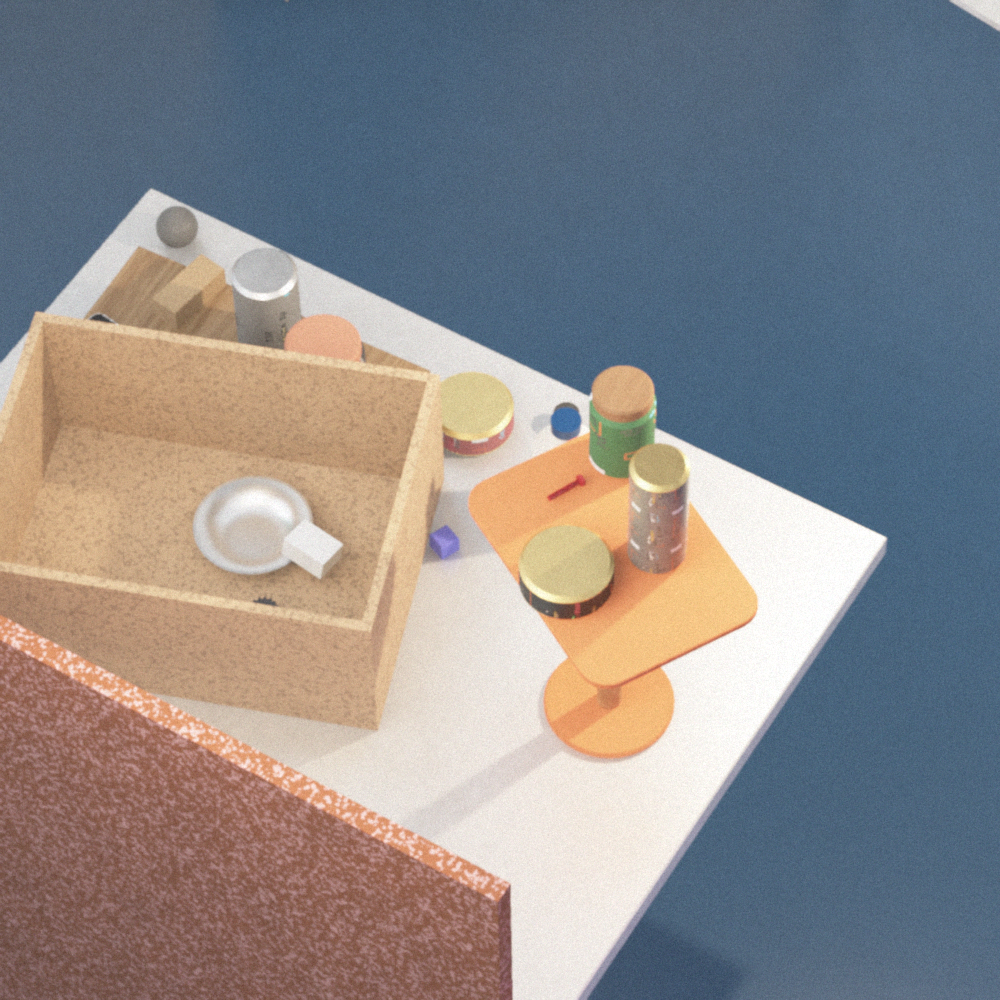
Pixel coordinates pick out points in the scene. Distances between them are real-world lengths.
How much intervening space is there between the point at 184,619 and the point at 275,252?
0.455 meters

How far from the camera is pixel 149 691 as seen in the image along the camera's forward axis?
12.150 feet

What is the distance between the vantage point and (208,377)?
377.2 cm

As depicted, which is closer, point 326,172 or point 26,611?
point 26,611

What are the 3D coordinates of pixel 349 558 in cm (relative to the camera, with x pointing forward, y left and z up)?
(378.9, 14.7, -5.7)

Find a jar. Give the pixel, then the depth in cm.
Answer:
(620, 419), 345.4 cm

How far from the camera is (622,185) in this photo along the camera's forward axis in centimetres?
493.8

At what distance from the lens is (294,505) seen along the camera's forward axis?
12.493 ft

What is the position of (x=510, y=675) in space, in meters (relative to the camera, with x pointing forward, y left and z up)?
(3.712, -0.010, -0.168)

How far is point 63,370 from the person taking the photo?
12.505 ft

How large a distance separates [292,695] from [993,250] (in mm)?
1543

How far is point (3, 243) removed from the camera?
489.5cm

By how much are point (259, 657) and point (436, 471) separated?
29.4 centimetres

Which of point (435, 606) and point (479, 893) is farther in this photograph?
point (435, 606)

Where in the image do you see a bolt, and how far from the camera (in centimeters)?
(568, 487), 351.5 centimeters

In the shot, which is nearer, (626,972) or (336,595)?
(336,595)

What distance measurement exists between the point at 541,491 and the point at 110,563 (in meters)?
0.500

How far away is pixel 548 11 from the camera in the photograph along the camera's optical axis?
511.3cm

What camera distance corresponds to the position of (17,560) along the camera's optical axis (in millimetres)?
3793
